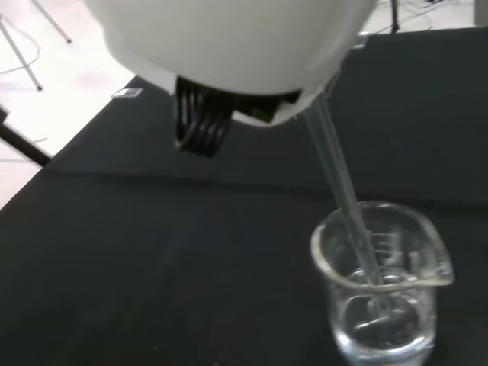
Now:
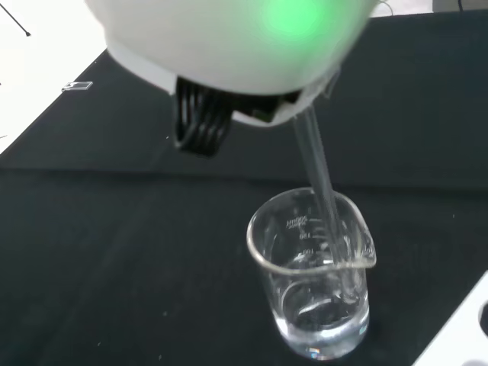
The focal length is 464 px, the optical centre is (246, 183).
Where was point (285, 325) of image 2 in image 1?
[345, 339]
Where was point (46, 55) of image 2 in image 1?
[86, 62]
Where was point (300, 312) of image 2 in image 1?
[359, 327]
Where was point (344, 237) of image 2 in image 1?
[411, 253]
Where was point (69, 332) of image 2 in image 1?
[123, 335]
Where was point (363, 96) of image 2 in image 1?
[417, 110]
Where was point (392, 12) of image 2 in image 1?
[428, 27]
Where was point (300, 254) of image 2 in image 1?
[360, 268]
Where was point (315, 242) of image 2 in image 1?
[378, 257]
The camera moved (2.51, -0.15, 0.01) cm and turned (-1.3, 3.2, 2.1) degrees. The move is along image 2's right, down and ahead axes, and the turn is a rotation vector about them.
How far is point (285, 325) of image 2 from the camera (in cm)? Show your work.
Match in image 1: (345, 339)
Lens distortion: small
Corrected for the turn = (345, 339) rotated by (1.3, -3.2, -2.1) degrees = (323, 323)
Shift in x = 323 − 285 = 38 px
Pixels from centre = 323 − 246 = 77 px
Depth = (focal length × move right − pixels from centre × move ahead) ÷ shift = (464 × 2.51 − 77 × 0.01) ÷ 38 = (1164.64 − 0.77) ÷ 38 = 1163.87 ÷ 38 = 30.6 cm
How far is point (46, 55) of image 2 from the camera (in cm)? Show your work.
Match in image 1: (86, 62)
Lens distortion: small
Corrected for the turn = (86, 62) rotated by (1.3, -3.2, -2.1) degrees = (51, 55)
Shift in x = 51 − 46 = 5 px, too small to triangulate
Depth ≈ 275.1 cm
